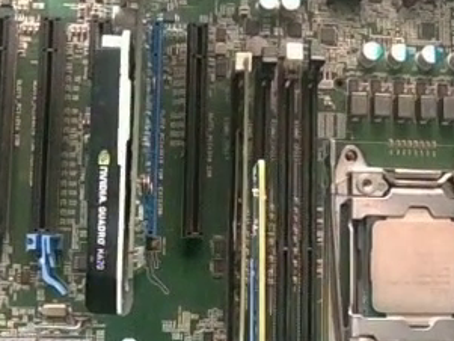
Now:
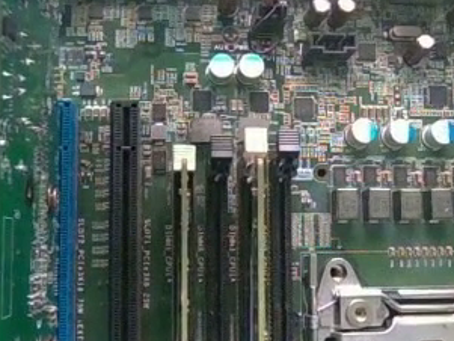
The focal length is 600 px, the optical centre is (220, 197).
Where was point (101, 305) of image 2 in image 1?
[176, 173]
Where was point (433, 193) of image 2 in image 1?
[422, 100]
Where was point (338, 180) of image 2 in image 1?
[352, 88]
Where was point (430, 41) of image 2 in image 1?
out of view
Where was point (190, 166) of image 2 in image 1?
[249, 67]
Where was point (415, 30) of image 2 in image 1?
out of view
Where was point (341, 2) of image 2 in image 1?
out of view
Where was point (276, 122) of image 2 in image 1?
[307, 45]
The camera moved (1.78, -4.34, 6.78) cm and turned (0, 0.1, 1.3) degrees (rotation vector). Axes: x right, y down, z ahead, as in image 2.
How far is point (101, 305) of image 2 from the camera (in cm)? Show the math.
In image 1: (176, 173)
Lens distortion: small
Corrected for the turn = (176, 173) rotated by (0, -0.1, -1.3) degrees = (174, 174)
Shift in y = 174 − 305 = -131 px
Pixels from centre = 174 − 197 = -23 px
Depth = (focal length × move down − pixels from centre × move ahead) ÷ shift = (600 × (-4.34) − (-23) × 6.78) ÷ (-131) = (-2604 − (-155.94)) ÷ (-131) = -2448.06 ÷ (-131) = 18.7 cm
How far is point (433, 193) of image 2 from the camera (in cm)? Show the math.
In image 1: (422, 100)
Lens distortion: small
Corrected for the turn = (422, 100) rotated by (0, -0.1, -1.3) degrees = (419, 96)
Shift in y = 96 − 193 = -97 px
Pixels from centre = 96 − 197 = -101 px
Depth = (focal length × move down − pixels from centre × move ahead) ÷ shift = (600 × (-4.34) − (-101) × 6.78) ÷ (-97) = (-2604 − (-684.78)) ÷ (-97) = -1919.22 ÷ (-97) = 19.8 cm
